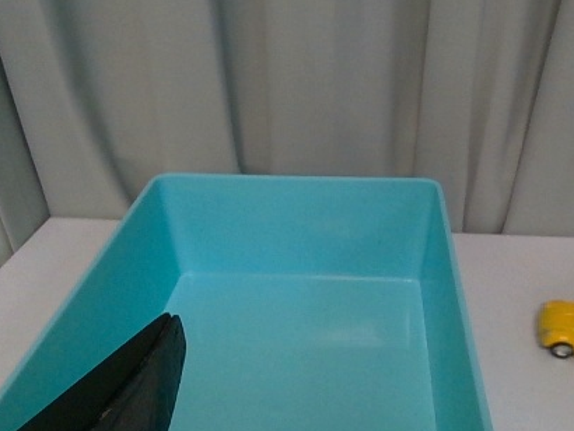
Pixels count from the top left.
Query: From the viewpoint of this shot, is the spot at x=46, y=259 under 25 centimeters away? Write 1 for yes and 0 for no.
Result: 0
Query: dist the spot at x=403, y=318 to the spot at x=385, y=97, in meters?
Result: 0.193
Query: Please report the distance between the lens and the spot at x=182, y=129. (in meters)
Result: 0.536
